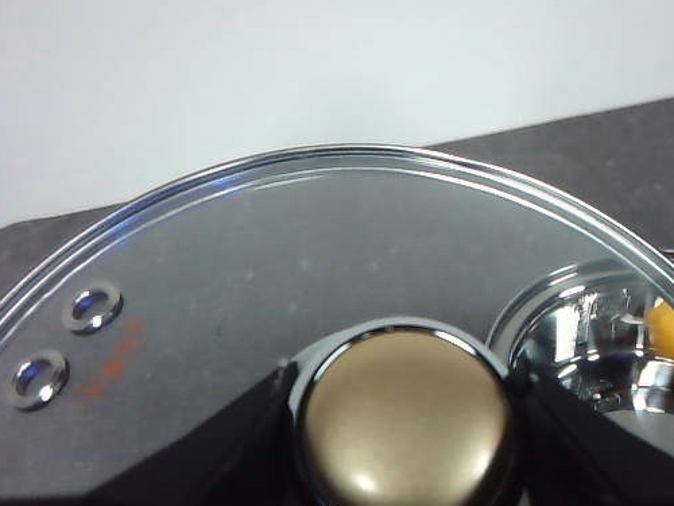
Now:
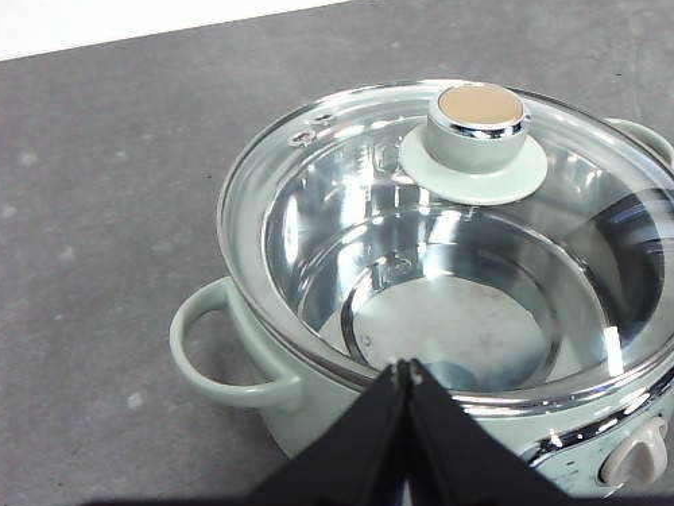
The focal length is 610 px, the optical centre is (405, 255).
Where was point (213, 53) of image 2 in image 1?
hidden
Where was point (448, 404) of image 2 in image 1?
on the gripper
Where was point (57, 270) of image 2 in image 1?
hidden
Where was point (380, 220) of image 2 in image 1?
[597, 359]
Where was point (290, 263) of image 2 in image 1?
hidden
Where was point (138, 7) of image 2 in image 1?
[390, 132]
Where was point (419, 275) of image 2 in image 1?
[629, 408]
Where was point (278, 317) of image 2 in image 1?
hidden
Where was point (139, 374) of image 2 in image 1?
hidden
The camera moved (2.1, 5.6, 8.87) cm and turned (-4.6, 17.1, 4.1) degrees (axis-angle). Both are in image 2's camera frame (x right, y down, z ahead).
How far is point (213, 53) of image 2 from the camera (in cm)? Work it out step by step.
Match in image 1: hidden, so can't triangulate
Depth: about 69.7 cm
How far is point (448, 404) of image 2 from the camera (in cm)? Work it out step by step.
Match in image 1: it moves with the camera, so can't triangulate
Depth: about 10.7 cm
